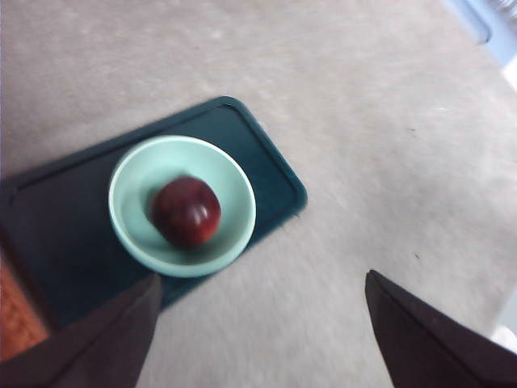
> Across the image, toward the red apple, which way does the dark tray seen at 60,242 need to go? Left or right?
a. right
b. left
a
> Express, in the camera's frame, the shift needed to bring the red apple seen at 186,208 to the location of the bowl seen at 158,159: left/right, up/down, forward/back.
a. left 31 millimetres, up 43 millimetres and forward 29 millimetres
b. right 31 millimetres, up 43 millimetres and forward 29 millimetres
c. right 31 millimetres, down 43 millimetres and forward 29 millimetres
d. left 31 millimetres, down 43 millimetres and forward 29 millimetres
a
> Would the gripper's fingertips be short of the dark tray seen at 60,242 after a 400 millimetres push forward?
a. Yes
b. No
b
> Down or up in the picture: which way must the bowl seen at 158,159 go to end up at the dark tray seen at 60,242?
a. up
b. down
b
